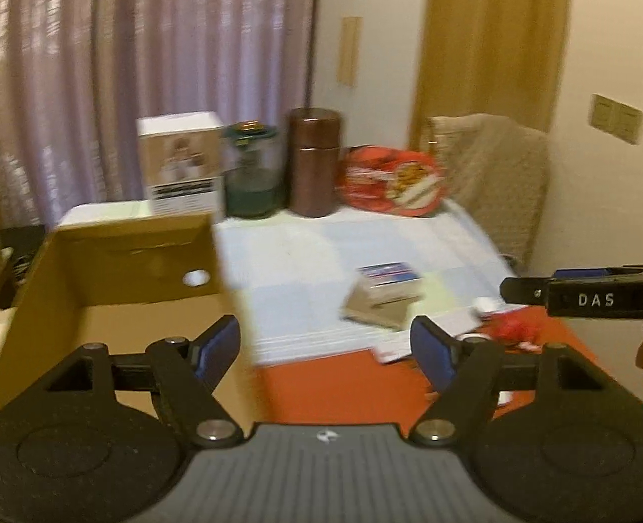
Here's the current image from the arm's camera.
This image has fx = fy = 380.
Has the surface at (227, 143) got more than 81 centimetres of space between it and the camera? No
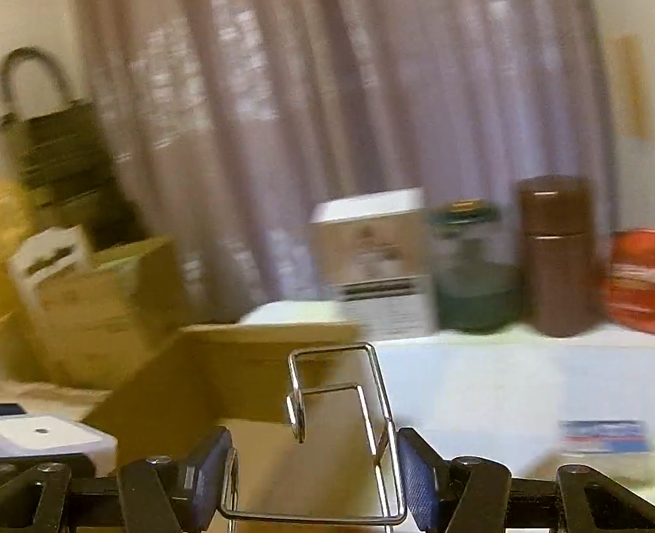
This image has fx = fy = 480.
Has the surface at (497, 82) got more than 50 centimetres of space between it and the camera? Yes
